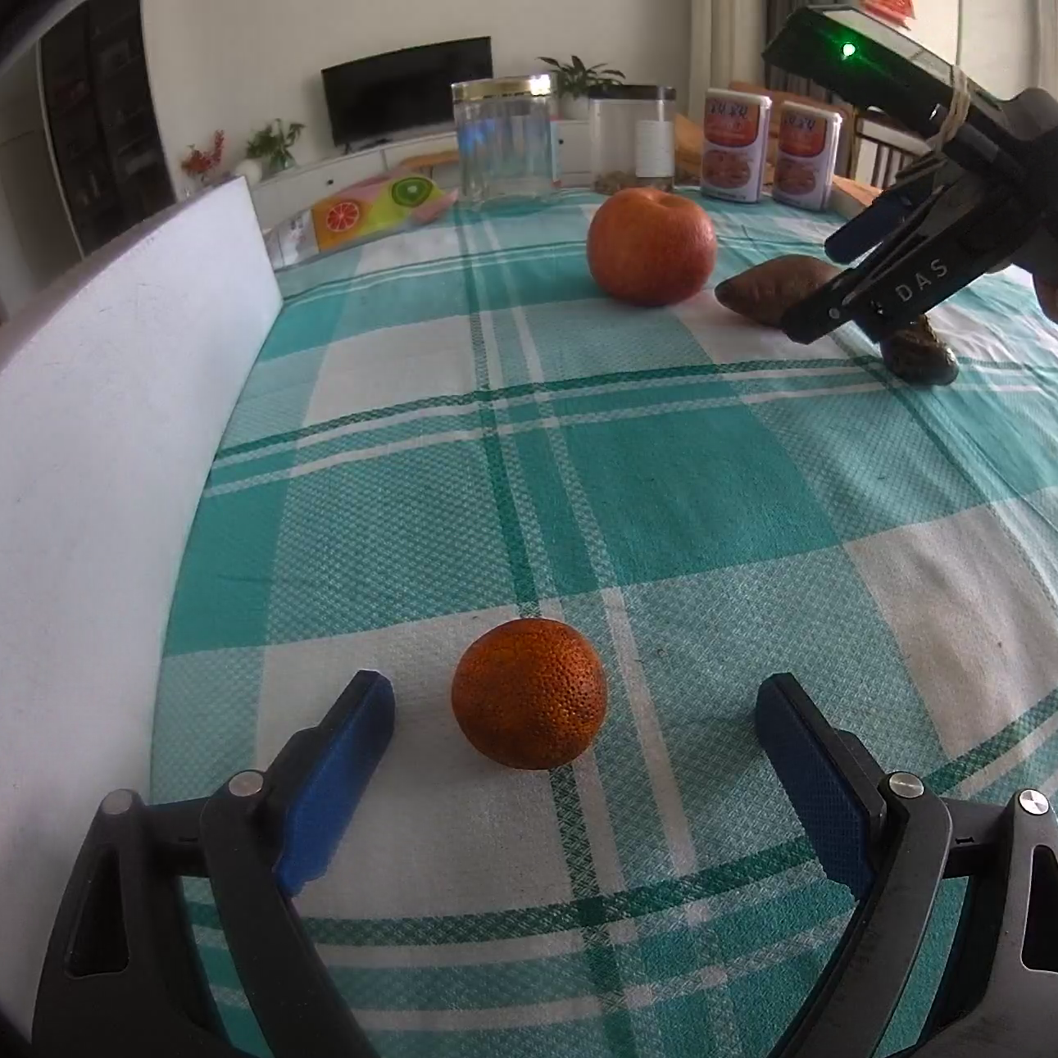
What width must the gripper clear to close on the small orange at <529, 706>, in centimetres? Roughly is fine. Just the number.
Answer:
3
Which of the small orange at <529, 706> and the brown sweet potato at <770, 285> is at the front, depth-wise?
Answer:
small orange
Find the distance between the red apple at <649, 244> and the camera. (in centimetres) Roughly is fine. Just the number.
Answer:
21
